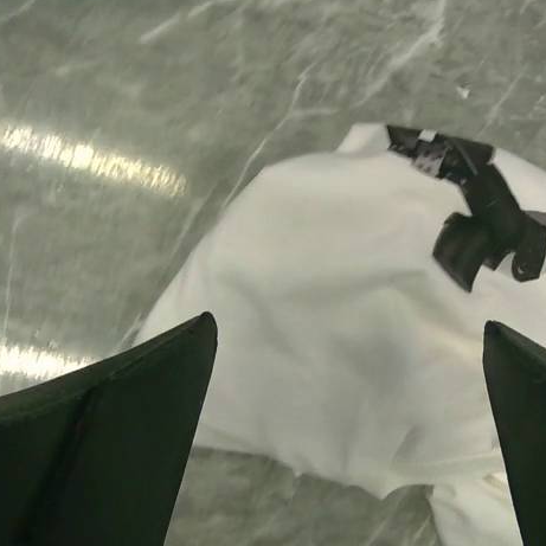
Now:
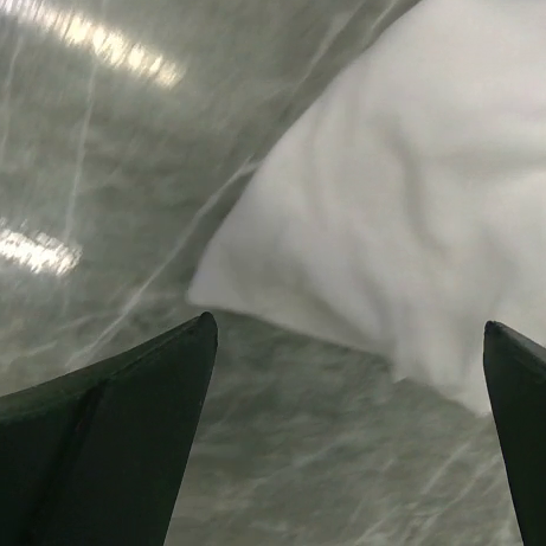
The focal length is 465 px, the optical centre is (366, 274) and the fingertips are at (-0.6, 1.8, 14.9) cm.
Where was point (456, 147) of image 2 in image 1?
[294, 286]
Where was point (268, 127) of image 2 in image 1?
[150, 292]
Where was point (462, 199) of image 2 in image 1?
[315, 322]
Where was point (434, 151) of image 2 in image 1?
[278, 290]
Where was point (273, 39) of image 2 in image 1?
[145, 229]
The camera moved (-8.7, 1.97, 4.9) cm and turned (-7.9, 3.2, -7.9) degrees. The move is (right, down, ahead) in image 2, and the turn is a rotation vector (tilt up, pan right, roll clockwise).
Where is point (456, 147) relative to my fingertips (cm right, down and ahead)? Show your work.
In image 1: (294, 286)
Lens distortion: small
Corrected for the turn = (294, 286) rotated by (7.9, -3.2, 7.9) degrees = (270, 210)
Disparity in x = 270 - 456 = -186 px
Pixels from centre = 270 - 366 = -96 px
Depth = (focal length * move right - pixels from centre * move ahead) / disparity = (465 * (-8.7) - (-96) * 4.9) / (-186) = (-4045.5 - (-470.4)) / (-186) = -3575.1 / (-186) = 19.2 cm
Right of the camera = (x - centre x) * depth / focal length = (456 - 366) * 19.2 / 465 = 3.7 cm
Down from the camera = (y - centre y) * depth / focal length = (147 - 274) * 19.2 / 465 = -5.2 cm
From the fingertips = (right, down, depth) - fingertips = (3.7, -5.2, 19.2) - (-0.6, 1.8, 14.9) = (4.3, -7.0, 4.3) cm
Between the fingers? no
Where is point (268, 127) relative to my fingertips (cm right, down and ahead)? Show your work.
In image 1: (150, 292)
Lens distortion: small
Corrected for the turn = (150, 292) rotated by (7.9, -3.2, 7.9) degrees = (120, 195)
Disparity in x = 120 - 268 = -148 px
Pixels from centre = 120 - 366 = -246 px
Depth = (focal length * move right - pixels from centre * move ahead) / disparity = (465 * (-8.7) - (-246) * 4.9) / (-148) = (-4045.5 - (-1205.4)) / (-148) = -2840.1 / (-148) = 19.2 cm
Right of the camera = (x - centre x) * depth / focal length = (268 - 366) * 19.2 / 465 = -4.0 cm
Down from the camera = (y - centre y) * depth / focal length = (127 - 274) * 19.2 / 465 = -6.1 cm
From the fingertips = (right, down, depth) - fingertips = (-4.0, -6.1, 19.2) - (-0.6, 1.8, 14.9) = (-3.4, -7.9, 4.3) cm
Between the fingers? no
